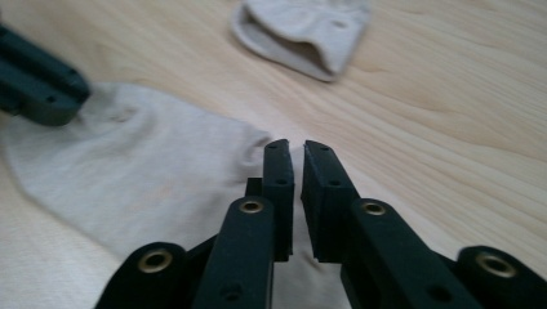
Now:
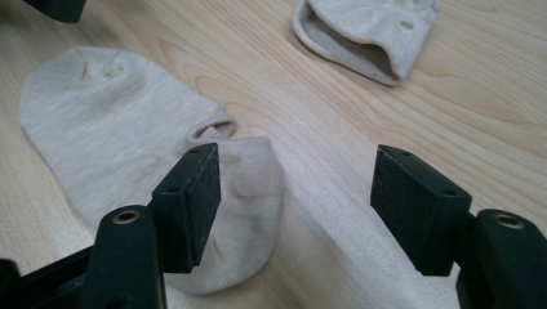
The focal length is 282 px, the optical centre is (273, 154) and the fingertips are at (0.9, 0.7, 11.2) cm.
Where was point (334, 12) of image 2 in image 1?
[270, 13]
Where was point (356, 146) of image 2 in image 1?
[295, 139]
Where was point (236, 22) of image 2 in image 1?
[177, 25]
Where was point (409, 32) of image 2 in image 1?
[341, 31]
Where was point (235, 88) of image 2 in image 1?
[174, 89]
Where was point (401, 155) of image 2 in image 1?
[320, 149]
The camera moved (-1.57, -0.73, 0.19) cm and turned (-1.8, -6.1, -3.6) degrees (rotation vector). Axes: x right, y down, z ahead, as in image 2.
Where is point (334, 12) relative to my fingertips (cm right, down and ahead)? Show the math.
Match in image 1: (270, 13)
Lens distortion: small
Corrected for the turn = (270, 13) rotated by (1.8, 6.1, 3.6) degrees = (310, 2)
Shift in x = 310 - 334 = -24 px
Pixels from centre = 310 - 273 = 37 px
Depth = (focal length * move right - pixels from centre * move ahead) / shift = (282 * (-1.57) - 37 * 0.19) / (-24) = (-442.74 - 7.03) / (-24) = -449.77 / (-24) = 18.7 cm
Right of the camera = (x - centre x) * depth / focal length = (334 - 273) * 18.7 / 282 = 4.0 cm
Down from the camera = (y - centre y) * depth / focal length = (12 - 154) * 18.7 / 282 = -9.4 cm
Offset = (right, down, depth) - fingertips = (4.0, -9.4, 18.7) - (0.9, 0.7, 11.2) = (3.1, -10.1, 7.5) cm
Would closing now pinch that exact spot? no
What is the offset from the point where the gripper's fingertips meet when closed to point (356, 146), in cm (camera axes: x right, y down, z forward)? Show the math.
Match in image 1: (295, 139)
Lens distortion: small
Corrected for the turn = (295, 139) rotated by (1.8, 6.1, 3.6) degrees = (327, 132)
Shift in x = 327 - 356 = -29 px
Pixels from centre = 327 - 273 = 54 px
Depth = (focal length * move right - pixels from centre * move ahead) / shift = (282 * (-1.57) - 54 * 0.19) / (-29) = (-442.74 - 10.26) / (-29) = -453 / (-29) = 15.6 cm
Right of the camera = (x - centre x) * depth / focal length = (356 - 273) * 15.6 / 282 = 4.6 cm
Down from the camera = (y - centre y) * depth / focal length = (146 - 154) * 15.6 / 282 = -0.4 cm
Offset = (right, down, depth) - fingertips = (4.6, -0.4, 15.6) - (0.9, 0.7, 11.2) = (3.7, -1.1, 4.4) cm
Would closing now pinch that exact spot? no
